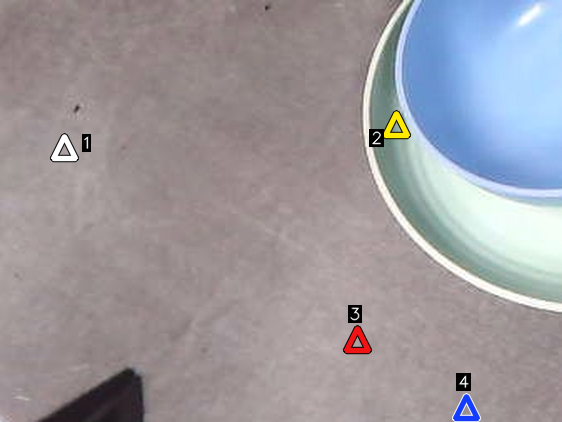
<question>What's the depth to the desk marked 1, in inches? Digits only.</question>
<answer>16.9</answer>
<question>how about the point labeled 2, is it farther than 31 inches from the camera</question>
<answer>No.</answer>
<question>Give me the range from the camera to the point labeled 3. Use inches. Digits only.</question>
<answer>13.2</answer>
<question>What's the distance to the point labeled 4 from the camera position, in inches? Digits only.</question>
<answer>12.1</answer>
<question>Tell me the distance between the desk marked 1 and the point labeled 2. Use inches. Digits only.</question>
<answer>7.5</answer>
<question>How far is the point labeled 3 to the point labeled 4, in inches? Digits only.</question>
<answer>2.2</answer>
